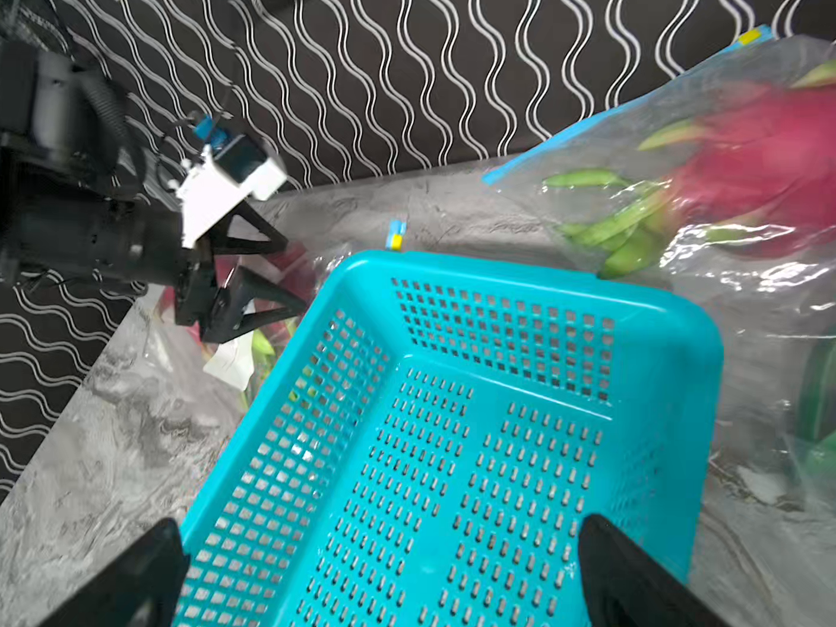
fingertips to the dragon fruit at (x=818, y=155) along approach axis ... 0.20 m
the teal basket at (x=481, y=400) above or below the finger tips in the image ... above
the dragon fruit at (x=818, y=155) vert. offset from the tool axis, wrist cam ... up 0.06 m
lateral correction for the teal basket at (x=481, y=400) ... right
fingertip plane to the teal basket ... 0.22 m
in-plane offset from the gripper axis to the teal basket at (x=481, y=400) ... right 0.08 m; down 0.13 m
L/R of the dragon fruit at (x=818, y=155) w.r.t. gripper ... right
